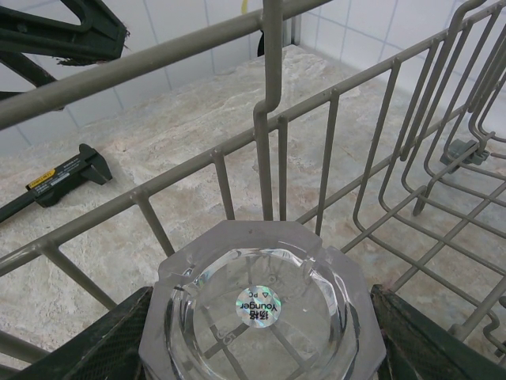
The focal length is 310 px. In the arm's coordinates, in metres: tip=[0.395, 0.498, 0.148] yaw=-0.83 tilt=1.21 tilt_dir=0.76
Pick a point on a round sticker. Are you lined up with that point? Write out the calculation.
Round sticker: pixel (257, 304)
Where the gripper would land if lowered straight down: (263, 310)
Offset right in the picture ≈ -0.002 m
Offset up in the picture ≈ 0.002 m
Picture right, in the arm's axes = (cos(yaw), sin(yaw)) = (cos(-0.83), sin(-0.83)) = (0.675, -0.738)
Picture up, in the arm's axes = (-sin(yaw), cos(yaw)) = (0.738, 0.675)
Move = offset right × picture right + offset up × picture up = -0.002 × (0.675, -0.738) + 0.002 × (0.738, 0.675) = (0.000, 0.003) m
Goal = tip + move = (0.395, 0.498) + (0.000, 0.003) = (0.395, 0.501) m
Length of the move = √(0.000² + 0.003²) = 0.003 m
Lined up (within 0.02 m)? 0.003 < 0.02, so yes
